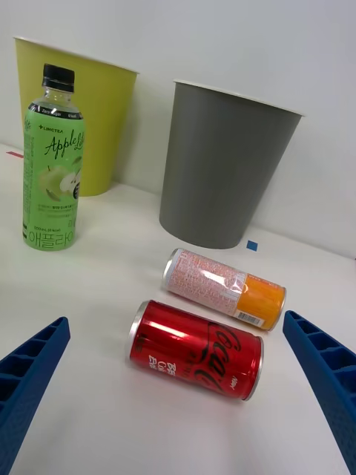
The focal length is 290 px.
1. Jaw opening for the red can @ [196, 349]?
It's about 5.3 cm across.
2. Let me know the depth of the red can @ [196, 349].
About 22.3 cm.
